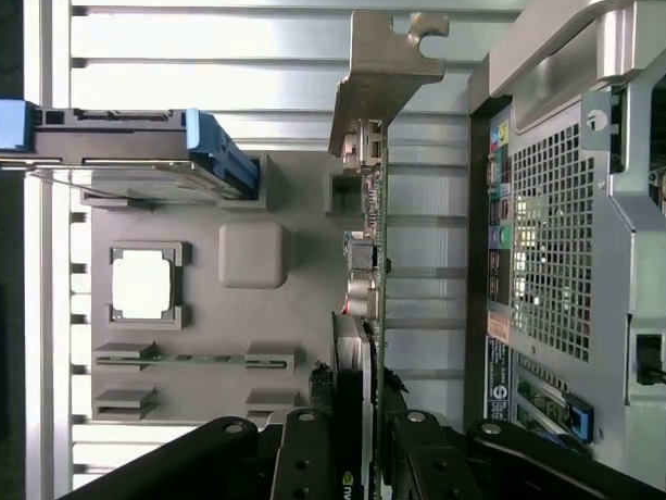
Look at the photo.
Quick check: how far is the gpu at x=366, y=259 from point x=574, y=257? -> About 12.4 centimetres, straight-line.
Which is the more faraway one, the gpu at x=366, y=259 or point x=197, y=92? -> Point x=197, y=92 is the more distant one.
How far is point x=255, y=291 from me, looking through this camera? -> Approximately 32.7 centimetres.
